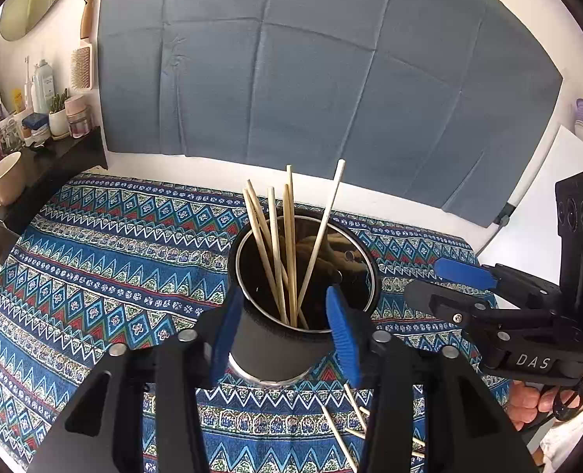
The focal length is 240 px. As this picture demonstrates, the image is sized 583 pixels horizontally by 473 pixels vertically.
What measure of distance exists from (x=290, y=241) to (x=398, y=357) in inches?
4.99

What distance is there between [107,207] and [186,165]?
0.220 metres

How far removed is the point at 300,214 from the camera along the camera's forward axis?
196 millimetres

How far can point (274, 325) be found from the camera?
128 mm

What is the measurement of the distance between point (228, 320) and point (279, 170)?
0.472 metres

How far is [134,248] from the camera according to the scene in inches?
12.23

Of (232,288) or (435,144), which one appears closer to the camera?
(232,288)

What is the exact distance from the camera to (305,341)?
0.131 m

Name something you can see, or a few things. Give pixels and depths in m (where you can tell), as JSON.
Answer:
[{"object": "blue patterned cloth", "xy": [100, 273], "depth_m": 0.265}, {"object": "white board", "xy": [538, 195]}, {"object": "dark shelf", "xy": [57, 163]}, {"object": "grey cloth", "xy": [315, 74], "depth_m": 0.367}, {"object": "black metal cup", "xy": [280, 347], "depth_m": 0.144}, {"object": "mug", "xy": [6, 183]}]

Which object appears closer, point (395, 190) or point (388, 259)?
point (388, 259)

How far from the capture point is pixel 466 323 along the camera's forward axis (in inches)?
3.91

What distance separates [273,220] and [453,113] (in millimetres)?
498

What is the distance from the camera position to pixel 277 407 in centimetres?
21.8

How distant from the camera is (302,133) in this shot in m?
0.460

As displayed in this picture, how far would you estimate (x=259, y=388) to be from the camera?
23.2cm

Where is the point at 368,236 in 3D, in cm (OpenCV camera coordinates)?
(14.8, 0.0, 44.7)

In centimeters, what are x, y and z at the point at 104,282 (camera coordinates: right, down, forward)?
(-26.0, 6.7, 25.8)

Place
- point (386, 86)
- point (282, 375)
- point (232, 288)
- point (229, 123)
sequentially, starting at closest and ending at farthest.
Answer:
point (232, 288)
point (282, 375)
point (386, 86)
point (229, 123)
